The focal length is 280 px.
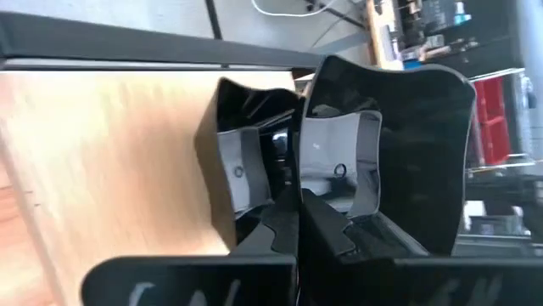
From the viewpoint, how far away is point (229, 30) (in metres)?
1.706

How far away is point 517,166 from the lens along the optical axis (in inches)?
141.11

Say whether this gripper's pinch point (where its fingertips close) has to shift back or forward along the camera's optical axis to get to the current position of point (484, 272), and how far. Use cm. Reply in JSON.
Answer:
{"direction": "back", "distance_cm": 7.5}

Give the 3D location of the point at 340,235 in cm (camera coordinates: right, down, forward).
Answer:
(1.7, 2.0, 6.8)

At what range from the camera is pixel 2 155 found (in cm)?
8.8

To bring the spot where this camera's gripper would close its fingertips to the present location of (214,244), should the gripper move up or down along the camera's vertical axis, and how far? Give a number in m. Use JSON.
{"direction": "down", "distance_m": 0.028}

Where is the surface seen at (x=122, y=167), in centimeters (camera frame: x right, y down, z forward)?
(-6.4, 0.5, 11.5)

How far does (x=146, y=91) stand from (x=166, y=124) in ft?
0.058

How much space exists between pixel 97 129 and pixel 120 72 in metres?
0.028

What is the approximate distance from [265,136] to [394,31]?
1.973 m

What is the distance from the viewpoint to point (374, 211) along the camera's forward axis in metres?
0.139

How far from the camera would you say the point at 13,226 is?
0.192 m

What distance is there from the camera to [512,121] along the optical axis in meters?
3.559

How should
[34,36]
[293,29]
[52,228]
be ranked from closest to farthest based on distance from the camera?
1. [34,36]
2. [52,228]
3. [293,29]

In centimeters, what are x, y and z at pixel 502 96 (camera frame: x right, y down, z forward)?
(299.0, -77.6, 354.9)

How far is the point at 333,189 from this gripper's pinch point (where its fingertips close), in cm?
2.9

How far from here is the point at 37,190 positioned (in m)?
0.093

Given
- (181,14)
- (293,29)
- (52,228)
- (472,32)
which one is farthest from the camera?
(472,32)

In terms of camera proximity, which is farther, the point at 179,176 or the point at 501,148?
the point at 501,148

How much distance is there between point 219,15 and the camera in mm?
1650

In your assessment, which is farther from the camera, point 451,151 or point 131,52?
point 451,151

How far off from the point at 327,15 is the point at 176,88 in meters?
3.121

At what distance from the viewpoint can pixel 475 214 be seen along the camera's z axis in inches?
136.54

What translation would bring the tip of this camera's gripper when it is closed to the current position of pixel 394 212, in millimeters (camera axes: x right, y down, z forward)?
(51, 10, 29)

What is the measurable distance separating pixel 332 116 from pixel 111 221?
10.6 centimetres

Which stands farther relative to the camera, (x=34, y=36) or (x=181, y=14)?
(x=181, y=14)

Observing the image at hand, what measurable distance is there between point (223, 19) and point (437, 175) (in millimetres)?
1801
